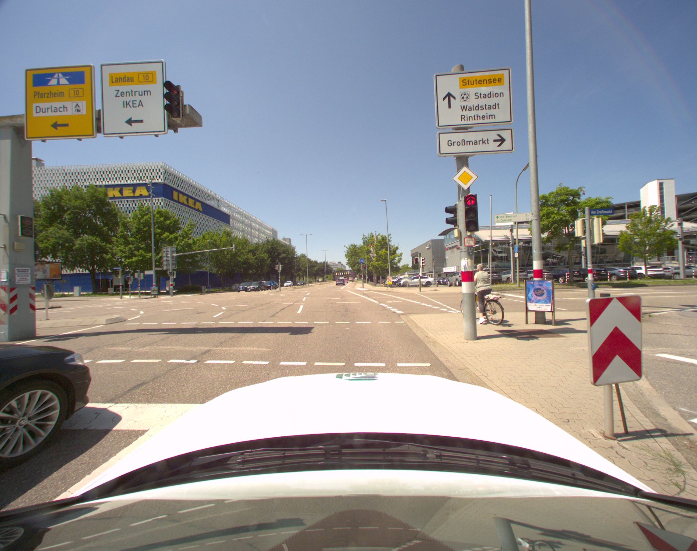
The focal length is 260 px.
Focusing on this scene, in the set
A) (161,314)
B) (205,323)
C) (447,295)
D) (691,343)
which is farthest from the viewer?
(447,295)

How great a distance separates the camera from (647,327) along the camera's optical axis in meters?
6.52

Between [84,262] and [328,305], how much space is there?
2020 inches

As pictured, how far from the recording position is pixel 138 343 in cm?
622

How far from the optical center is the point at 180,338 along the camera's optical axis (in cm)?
662

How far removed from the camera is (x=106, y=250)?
4279 cm

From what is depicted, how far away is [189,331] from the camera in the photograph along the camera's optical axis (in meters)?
7.48

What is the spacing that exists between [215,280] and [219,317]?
3101 inches

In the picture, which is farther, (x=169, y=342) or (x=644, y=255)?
(x=644, y=255)

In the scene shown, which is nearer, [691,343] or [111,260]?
[691,343]

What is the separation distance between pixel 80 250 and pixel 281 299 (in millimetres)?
44678

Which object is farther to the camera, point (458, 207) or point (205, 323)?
point (205, 323)

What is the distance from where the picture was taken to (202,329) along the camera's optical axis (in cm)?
776

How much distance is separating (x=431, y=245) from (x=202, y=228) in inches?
2583

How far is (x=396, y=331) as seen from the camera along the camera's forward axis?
23.2ft

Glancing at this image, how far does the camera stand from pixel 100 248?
141ft

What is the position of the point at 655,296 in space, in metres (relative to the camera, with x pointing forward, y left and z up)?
(12.94, -14.97, -1.10)

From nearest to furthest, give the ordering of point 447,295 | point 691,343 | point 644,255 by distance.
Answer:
point 691,343 < point 447,295 < point 644,255

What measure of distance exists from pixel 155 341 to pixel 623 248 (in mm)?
36446

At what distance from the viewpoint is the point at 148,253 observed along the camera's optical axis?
42.2 m

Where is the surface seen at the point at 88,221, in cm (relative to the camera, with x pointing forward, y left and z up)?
(4376, 4444, 872)

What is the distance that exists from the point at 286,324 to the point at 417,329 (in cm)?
402

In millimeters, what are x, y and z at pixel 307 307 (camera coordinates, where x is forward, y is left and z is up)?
(12902, 2263, -1625)
